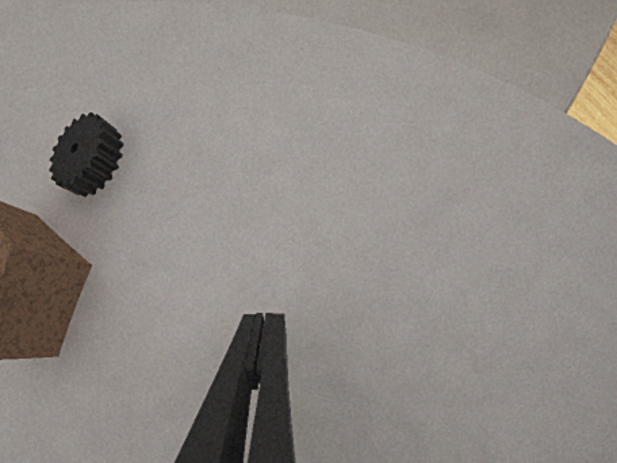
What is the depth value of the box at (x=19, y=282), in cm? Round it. Roughly 11 centimeters
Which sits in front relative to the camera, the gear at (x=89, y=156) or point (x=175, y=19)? The gear at (x=89, y=156)
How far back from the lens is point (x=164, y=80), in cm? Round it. Roughly 17 centimeters
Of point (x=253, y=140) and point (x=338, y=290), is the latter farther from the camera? No
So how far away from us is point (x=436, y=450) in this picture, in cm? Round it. Roughly 11 centimeters
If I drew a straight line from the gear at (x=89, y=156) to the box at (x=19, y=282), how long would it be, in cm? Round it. Roughly 7 centimeters
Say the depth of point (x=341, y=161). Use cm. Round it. Roughly 14 centimeters
